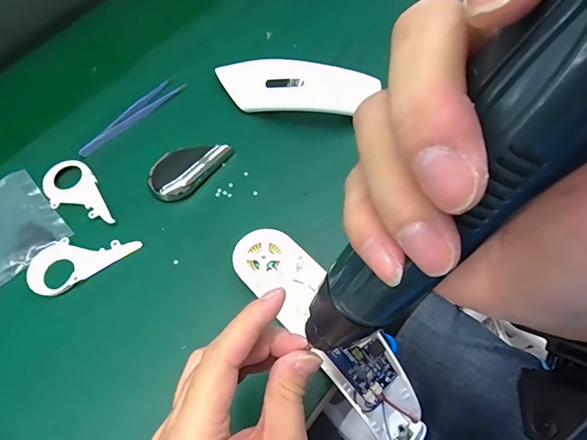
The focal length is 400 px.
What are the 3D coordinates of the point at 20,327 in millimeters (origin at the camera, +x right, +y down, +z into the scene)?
(-226, 89, 334)

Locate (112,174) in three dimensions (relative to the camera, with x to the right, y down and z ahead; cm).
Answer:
(-17.7, -4.5, 39.5)

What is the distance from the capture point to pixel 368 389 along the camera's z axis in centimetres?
28.7

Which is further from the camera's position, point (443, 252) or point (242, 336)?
point (242, 336)

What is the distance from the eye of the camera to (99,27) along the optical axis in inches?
20.07

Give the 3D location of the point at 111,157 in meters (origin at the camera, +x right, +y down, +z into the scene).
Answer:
(-0.183, -0.063, 0.406)

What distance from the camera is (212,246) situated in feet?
1.175

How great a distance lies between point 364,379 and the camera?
0.290 m

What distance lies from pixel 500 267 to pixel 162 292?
0.904 ft

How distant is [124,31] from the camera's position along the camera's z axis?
50.4cm

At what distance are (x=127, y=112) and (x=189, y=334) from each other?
0.822ft

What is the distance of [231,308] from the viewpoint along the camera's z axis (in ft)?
1.083

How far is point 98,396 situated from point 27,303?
10.5 cm

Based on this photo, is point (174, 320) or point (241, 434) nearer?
point (241, 434)

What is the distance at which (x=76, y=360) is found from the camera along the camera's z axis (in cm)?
31.9

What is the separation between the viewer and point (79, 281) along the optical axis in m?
0.345

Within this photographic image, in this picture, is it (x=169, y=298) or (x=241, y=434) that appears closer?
(x=241, y=434)

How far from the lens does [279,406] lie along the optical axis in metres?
0.202

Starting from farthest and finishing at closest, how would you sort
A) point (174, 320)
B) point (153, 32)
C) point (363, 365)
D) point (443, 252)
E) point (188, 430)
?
1. point (153, 32)
2. point (174, 320)
3. point (363, 365)
4. point (188, 430)
5. point (443, 252)

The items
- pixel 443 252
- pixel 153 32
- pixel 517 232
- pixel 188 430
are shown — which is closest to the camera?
pixel 443 252

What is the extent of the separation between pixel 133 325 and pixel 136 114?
0.732 ft

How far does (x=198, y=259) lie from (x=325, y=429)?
0.669 ft

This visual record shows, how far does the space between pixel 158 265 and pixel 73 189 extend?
0.122 m
